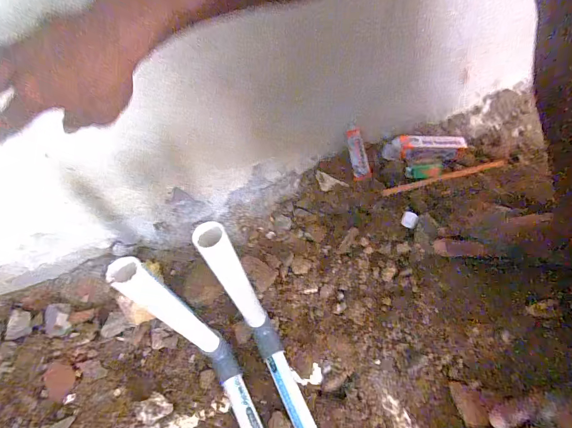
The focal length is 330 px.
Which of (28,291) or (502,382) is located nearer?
(502,382)

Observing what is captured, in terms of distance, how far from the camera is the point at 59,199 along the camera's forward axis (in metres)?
0.532

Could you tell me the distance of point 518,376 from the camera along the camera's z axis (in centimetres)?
47.0

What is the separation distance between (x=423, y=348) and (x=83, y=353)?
1.956 ft

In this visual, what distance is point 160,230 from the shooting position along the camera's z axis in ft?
2.141

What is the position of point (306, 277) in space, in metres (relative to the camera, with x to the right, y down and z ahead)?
(0.039, 0.125, 0.649)

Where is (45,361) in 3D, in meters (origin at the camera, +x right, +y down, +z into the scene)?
(-0.425, 0.261, 0.587)

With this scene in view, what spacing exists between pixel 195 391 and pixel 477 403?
1.464 feet

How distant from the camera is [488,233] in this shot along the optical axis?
1.798ft

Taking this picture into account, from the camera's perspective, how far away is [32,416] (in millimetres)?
541

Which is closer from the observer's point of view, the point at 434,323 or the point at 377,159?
the point at 434,323

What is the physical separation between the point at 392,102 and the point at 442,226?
0.308m

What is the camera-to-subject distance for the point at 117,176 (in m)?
0.535

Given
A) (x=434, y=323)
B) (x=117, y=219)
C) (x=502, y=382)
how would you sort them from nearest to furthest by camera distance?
(x=502, y=382) < (x=434, y=323) < (x=117, y=219)

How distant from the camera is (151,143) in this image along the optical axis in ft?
1.714

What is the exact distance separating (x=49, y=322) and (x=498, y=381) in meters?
0.761

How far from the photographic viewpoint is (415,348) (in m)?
0.545

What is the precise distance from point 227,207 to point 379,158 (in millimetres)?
342

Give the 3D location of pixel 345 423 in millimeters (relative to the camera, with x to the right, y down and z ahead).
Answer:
(95, 337, 536)

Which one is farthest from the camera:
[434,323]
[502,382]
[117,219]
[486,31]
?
[486,31]

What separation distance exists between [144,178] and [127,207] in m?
0.069

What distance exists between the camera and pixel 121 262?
326mm

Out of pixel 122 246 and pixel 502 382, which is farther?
pixel 122 246
